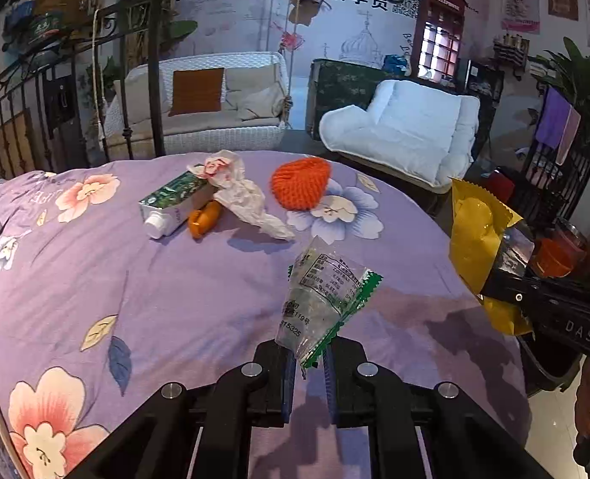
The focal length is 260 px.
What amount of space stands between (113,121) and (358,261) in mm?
1727

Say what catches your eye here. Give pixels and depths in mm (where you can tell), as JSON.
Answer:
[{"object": "toothpaste tube", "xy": [172, 206], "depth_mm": 300}, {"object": "clear green-edged wrapper", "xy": [326, 299]}, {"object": "purple floral bedspread", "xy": [159, 287], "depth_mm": 243}]

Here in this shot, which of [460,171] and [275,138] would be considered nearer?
[460,171]

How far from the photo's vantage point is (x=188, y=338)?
19.9 centimetres

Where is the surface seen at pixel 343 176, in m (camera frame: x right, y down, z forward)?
(0.080, -0.106, 0.424)

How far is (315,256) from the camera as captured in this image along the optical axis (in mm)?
112

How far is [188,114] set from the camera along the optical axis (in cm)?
143.9

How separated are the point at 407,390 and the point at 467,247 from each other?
0.110 meters

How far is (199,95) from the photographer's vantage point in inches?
58.63

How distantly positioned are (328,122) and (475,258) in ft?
4.064

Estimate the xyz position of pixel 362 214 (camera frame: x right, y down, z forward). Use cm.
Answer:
(9.4, -3.5, 35.7)

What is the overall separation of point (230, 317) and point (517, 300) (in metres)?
0.227

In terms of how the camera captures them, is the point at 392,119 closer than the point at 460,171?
No

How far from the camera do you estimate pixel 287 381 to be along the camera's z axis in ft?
0.248

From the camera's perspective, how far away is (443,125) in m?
1.443

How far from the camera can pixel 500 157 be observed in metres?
2.000

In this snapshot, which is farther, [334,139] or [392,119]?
[392,119]

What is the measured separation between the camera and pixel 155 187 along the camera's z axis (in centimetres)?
37.8
